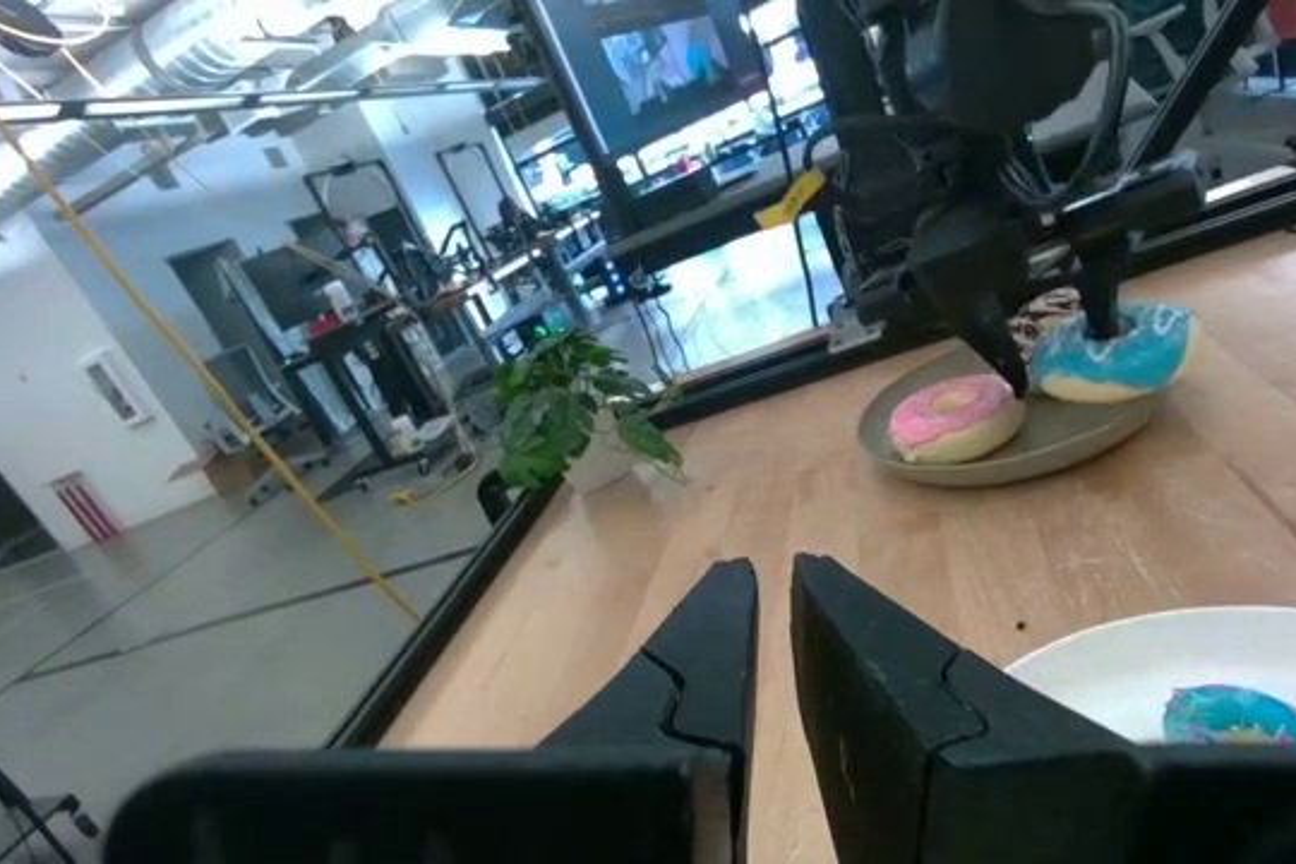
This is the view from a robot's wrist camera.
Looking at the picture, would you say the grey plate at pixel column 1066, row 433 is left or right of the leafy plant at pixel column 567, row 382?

right

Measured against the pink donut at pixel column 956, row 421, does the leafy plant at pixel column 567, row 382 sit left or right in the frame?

left

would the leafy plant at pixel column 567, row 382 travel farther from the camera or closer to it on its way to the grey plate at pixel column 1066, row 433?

closer

